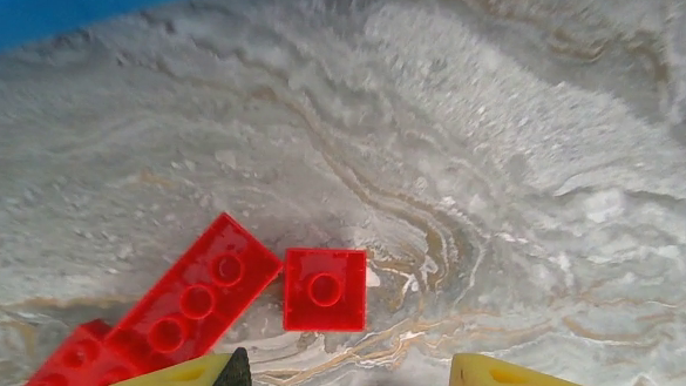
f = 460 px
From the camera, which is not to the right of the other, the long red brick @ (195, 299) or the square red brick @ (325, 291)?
the long red brick
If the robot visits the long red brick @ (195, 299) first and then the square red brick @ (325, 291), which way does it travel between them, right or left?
right
